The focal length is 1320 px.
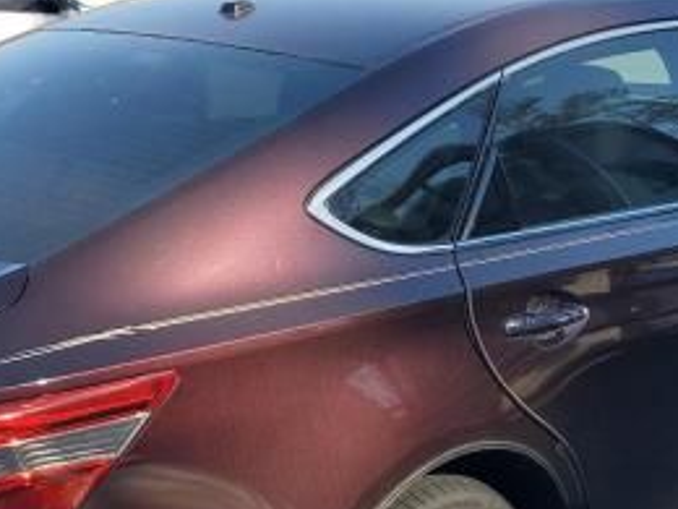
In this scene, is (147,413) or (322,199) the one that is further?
(322,199)

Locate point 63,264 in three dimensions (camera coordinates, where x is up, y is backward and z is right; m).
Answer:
(-0.02, -2.23, -0.46)

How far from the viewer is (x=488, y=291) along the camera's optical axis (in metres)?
2.67

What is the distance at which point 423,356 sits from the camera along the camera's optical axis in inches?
99.2

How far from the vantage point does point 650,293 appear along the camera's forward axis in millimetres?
3048

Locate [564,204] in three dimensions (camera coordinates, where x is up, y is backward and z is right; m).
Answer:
(0.11, -2.97, 0.50)

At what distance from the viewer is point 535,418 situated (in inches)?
109

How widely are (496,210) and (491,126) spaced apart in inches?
7.5

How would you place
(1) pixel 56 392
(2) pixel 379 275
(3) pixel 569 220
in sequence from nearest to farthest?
1. (1) pixel 56 392
2. (2) pixel 379 275
3. (3) pixel 569 220

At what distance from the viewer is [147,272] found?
88.4 inches

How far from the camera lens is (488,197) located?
2804 mm

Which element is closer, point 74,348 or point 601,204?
point 74,348

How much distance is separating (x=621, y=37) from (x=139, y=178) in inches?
53.4

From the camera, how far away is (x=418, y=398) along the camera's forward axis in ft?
8.20

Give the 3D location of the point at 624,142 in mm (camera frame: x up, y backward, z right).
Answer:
(265, -3205, 682)

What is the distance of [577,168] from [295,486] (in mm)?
1143

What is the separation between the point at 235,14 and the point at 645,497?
5.09 ft

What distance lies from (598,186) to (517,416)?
0.64 metres

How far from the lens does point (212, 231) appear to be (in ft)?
7.71

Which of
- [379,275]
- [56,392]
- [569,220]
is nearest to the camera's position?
[56,392]

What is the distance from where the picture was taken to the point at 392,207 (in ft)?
8.63

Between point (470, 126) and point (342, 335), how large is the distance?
657 millimetres
